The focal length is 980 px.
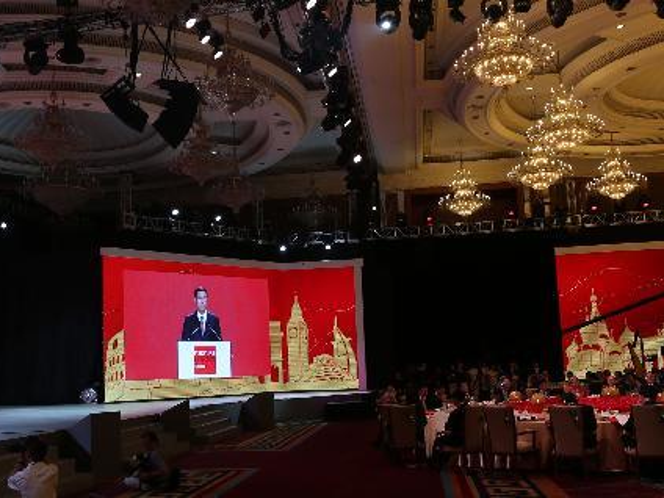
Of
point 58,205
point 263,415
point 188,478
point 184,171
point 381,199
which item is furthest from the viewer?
point 381,199

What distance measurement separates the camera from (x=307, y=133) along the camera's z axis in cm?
1729

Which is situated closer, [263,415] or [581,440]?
[581,440]

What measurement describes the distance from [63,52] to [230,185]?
150 inches

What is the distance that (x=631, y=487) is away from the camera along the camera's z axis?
768 centimetres

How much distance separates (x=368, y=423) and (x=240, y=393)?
3.19 meters

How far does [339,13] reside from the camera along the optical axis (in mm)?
10582

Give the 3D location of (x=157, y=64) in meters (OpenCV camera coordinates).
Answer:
(-2.17, -2.28, 12.07)

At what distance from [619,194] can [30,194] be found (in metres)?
9.52

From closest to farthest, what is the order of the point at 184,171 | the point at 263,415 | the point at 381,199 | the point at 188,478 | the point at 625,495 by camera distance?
the point at 625,495
the point at 188,478
the point at 184,171
the point at 263,415
the point at 381,199

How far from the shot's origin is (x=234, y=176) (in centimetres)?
1310

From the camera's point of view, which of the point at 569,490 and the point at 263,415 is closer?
the point at 569,490

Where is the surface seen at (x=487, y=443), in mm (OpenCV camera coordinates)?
(1373, 1728, 8813)

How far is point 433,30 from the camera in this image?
1226cm

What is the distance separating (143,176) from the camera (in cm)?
2022

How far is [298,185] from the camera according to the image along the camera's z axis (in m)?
21.2

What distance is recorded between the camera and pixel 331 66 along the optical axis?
433 inches

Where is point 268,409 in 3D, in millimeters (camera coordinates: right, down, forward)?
(-1045, 2626, 16029)

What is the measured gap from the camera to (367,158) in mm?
17045

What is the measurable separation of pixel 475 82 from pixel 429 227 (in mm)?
5589

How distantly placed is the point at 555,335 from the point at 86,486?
11.6 metres

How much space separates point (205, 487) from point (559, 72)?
823 centimetres

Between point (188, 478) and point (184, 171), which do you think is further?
point (184, 171)
